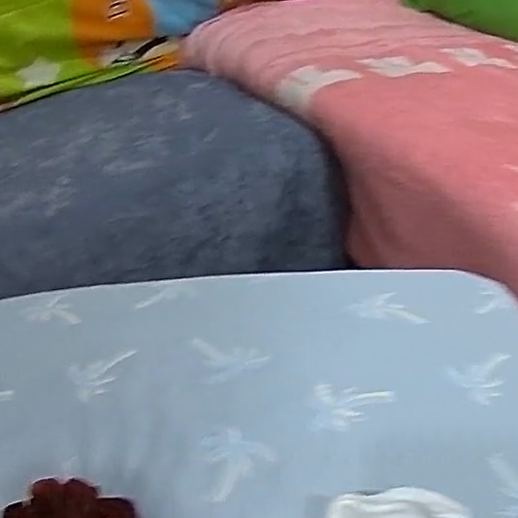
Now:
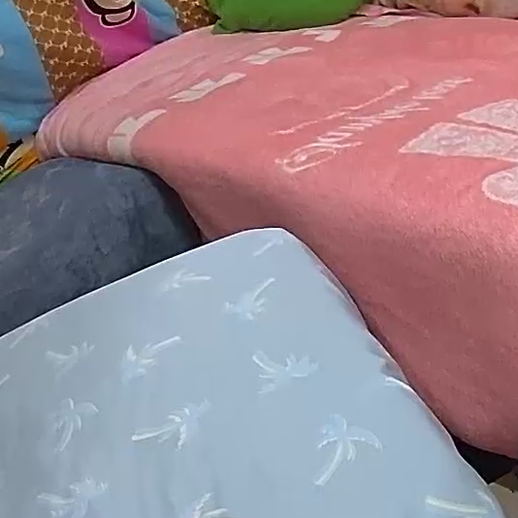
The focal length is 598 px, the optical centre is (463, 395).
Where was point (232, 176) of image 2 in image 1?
[446, 193]
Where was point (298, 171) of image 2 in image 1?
out of view
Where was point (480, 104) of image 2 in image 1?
out of view
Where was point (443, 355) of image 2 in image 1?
out of view
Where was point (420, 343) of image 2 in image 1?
out of view
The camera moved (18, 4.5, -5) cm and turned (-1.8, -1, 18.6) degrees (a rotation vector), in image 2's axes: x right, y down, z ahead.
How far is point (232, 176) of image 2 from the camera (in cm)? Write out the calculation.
Same point in image 1: (446, 193)
Lens distortion: too large to triangulate
Estimated depth ≈ 57.6 cm
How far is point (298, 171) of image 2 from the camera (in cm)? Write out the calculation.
Same point in image 1: out of view, so can't triangulate
Estimated depth ≈ 52.4 cm
